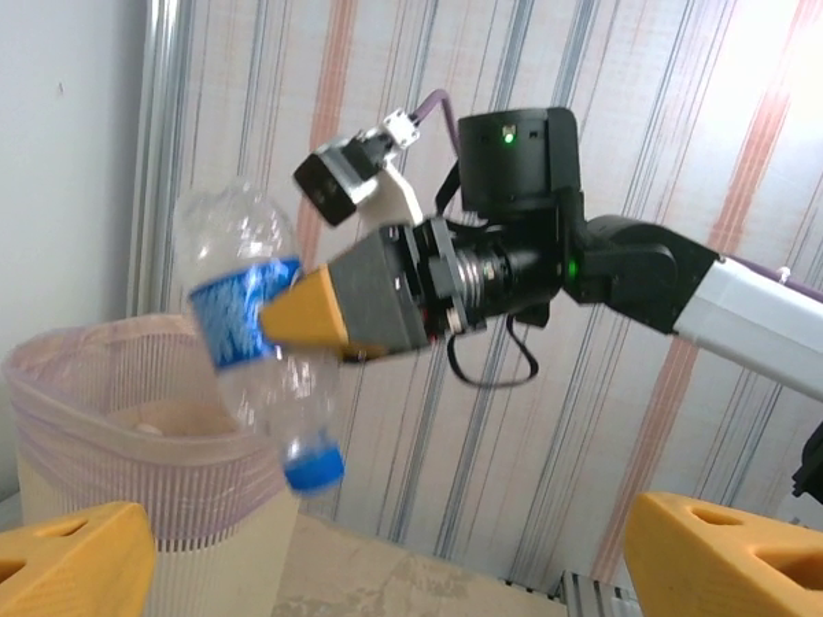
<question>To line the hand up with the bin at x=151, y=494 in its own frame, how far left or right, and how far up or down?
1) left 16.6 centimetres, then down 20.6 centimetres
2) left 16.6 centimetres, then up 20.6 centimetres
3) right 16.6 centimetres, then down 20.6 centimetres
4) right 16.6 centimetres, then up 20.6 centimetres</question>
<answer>1</answer>
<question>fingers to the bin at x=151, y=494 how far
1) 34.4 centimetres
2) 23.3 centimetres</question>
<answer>1</answer>
